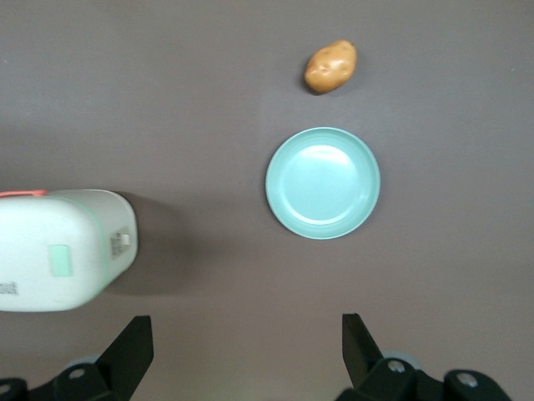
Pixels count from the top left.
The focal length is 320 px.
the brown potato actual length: 91 mm
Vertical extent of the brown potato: 54 mm
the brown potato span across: 64 mm
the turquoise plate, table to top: 21 mm
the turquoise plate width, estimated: 200 mm
